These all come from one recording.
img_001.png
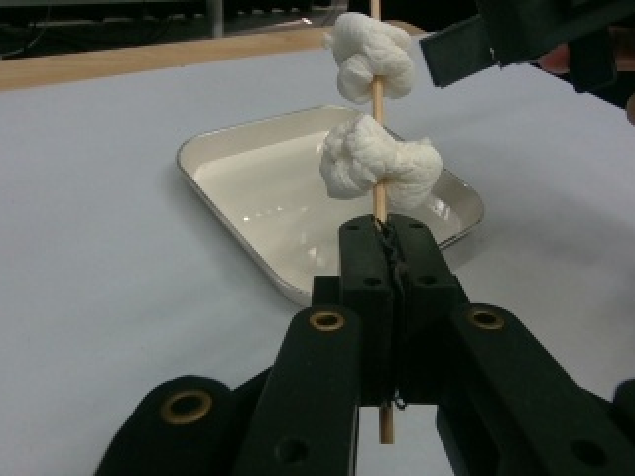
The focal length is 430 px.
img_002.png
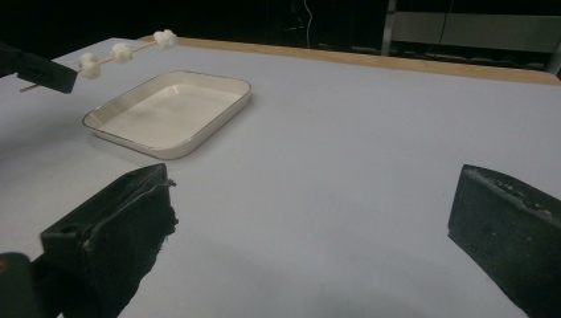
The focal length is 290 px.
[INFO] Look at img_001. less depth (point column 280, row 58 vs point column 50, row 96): point column 50, row 96
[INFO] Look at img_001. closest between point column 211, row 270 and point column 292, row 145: point column 211, row 270
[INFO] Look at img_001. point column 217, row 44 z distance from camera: 476 millimeters
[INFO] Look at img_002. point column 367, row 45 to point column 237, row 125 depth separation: 1391 millimeters
